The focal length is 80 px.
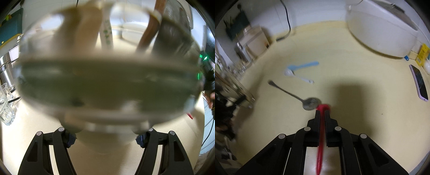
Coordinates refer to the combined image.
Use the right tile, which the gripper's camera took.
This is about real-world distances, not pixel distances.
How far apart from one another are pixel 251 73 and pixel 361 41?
535mm

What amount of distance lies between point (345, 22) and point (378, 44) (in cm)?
32.2

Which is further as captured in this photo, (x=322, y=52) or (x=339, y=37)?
(x=339, y=37)

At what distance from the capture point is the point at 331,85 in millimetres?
201

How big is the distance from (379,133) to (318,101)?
156 millimetres

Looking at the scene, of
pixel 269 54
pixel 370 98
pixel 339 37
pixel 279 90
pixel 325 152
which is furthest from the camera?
pixel 269 54

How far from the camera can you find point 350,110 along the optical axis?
163 mm

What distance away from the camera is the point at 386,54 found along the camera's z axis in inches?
7.74

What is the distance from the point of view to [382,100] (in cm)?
15.8

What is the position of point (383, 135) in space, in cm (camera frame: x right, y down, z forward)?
(13.3, 9.3, 12.1)

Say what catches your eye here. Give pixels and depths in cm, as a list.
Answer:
- white plastic spoon (290, 73): 24.5 cm
- metal spoon (311, 103): 17.5 cm
- red plastic utensil (320, 148): 13.1 cm
- light blue plastic spoon (302, 66): 25.2 cm

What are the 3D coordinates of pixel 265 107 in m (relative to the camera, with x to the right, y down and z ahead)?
(-0.161, 0.047, 0.200)

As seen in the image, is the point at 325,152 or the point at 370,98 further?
the point at 370,98

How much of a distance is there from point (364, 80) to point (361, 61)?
0.076 metres

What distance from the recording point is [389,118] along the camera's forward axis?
13.5cm

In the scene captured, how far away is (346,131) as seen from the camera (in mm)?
73

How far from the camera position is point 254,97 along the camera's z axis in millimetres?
229

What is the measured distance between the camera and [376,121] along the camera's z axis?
0.459 ft
